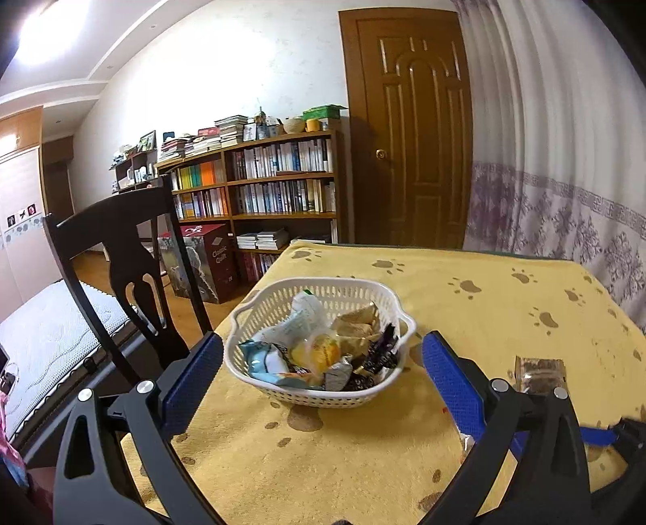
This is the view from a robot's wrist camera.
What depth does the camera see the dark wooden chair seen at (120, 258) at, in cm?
around 48.3 centimetres
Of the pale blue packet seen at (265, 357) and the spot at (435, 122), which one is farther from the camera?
the spot at (435, 122)
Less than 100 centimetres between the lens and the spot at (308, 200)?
no
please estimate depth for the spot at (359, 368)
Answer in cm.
around 20.6 centimetres
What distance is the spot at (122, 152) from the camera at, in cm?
around 203.5 centimetres
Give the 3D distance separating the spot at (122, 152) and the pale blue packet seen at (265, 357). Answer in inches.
around 128.8 inches
